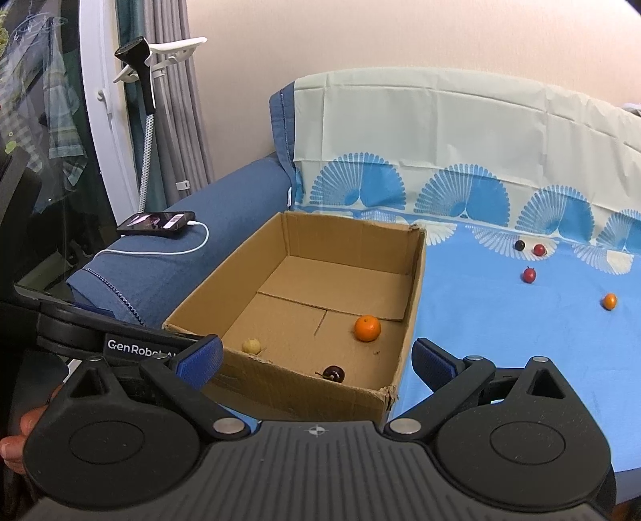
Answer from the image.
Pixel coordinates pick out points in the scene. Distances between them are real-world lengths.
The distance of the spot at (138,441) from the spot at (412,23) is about forty-one inches.
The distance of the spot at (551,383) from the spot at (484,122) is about thirty-one inches.
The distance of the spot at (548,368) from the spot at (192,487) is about four inches.
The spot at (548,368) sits three inches from the camera.
